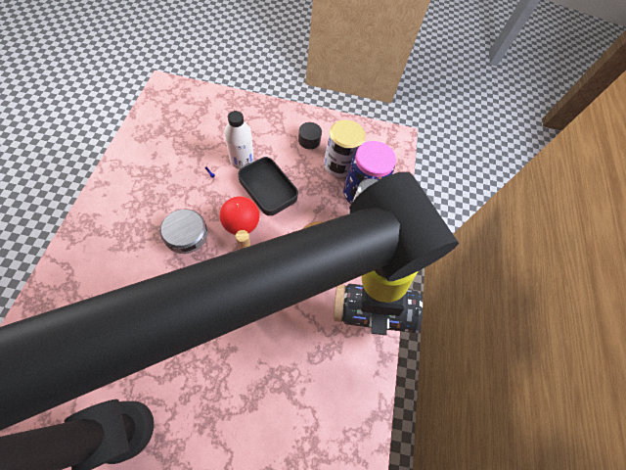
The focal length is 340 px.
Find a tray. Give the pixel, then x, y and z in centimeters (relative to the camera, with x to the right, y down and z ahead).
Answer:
(268,186), at (-9.7, -10.6, 74.8)

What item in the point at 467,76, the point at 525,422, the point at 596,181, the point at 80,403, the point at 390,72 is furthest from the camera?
the point at 467,76

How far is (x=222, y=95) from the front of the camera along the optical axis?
85.5 centimetres

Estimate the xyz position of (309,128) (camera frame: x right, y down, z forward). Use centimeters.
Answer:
(-0.8, -24.5, 79.1)

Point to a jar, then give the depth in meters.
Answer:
(369, 165), 0.636 meters

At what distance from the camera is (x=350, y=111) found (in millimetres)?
1894

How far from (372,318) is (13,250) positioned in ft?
5.25

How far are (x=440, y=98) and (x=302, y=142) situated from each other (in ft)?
5.08

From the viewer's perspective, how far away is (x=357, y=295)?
1.772 ft

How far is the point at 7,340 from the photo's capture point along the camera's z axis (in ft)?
0.52

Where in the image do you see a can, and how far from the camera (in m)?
(342,147), 0.684 m

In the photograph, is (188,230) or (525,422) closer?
(188,230)

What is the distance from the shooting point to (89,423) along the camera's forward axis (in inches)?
16.45

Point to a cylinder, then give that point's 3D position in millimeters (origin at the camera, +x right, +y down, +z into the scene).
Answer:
[309,135], at (-8, -227, 782)

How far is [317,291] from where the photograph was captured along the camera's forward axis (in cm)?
23.0

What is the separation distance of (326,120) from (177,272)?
0.73m

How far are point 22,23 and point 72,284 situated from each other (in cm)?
222.1

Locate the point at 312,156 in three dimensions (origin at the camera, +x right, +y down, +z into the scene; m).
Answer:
(-0.001, -0.184, 0.799)

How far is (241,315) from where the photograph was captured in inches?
7.92

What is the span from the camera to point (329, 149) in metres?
0.72

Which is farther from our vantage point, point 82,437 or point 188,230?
point 188,230
